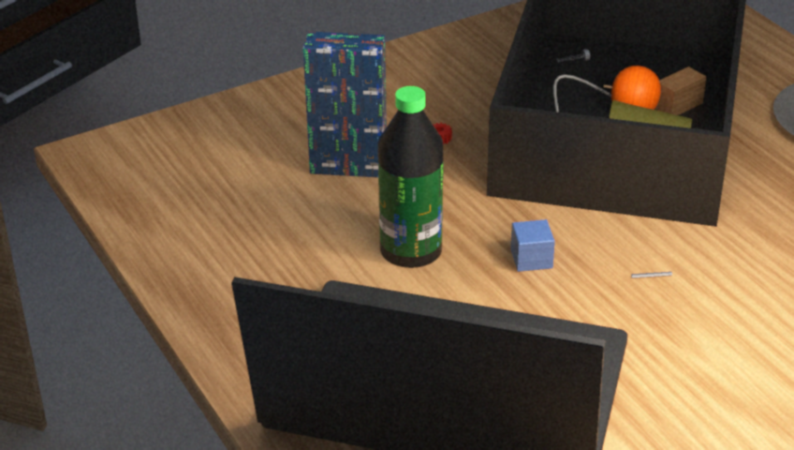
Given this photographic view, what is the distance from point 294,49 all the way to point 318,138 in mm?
1689

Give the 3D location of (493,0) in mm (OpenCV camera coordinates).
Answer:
(228, -527, 3563)

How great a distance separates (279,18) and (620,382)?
217.2cm

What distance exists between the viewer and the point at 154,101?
3227mm

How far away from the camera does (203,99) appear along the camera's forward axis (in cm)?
189.9

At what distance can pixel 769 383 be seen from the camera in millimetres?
1482

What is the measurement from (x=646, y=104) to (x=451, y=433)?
61.0cm

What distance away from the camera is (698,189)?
5.441 feet

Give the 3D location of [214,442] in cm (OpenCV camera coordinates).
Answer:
(-29.2, 34.7, 242.6)

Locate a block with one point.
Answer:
(532, 245)

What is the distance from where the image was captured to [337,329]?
4.264 feet

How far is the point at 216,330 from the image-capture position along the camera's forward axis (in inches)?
61.10

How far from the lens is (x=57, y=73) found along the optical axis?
285.5cm

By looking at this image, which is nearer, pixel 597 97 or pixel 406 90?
pixel 406 90

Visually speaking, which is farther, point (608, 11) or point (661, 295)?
point (608, 11)

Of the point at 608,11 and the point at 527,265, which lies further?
the point at 608,11

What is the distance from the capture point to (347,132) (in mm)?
1728

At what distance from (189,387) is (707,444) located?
0.508 metres
